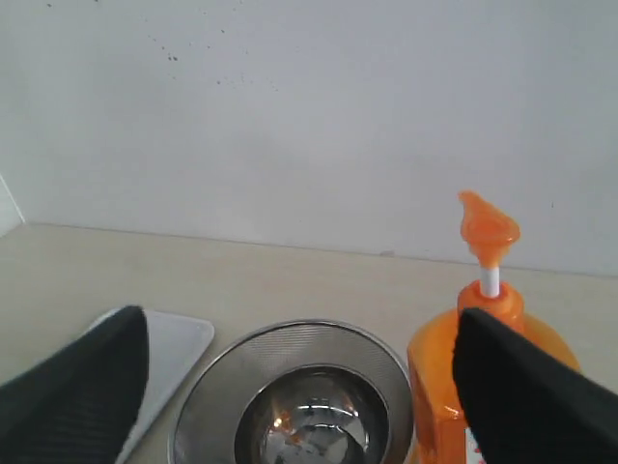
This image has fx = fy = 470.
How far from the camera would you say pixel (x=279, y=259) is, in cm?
79 cm
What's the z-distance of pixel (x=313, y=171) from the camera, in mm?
711 mm
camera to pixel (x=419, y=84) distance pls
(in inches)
23 in
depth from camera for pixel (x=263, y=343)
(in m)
0.52 m
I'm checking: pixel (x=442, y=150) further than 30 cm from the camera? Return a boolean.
true
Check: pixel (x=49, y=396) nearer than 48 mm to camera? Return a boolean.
false
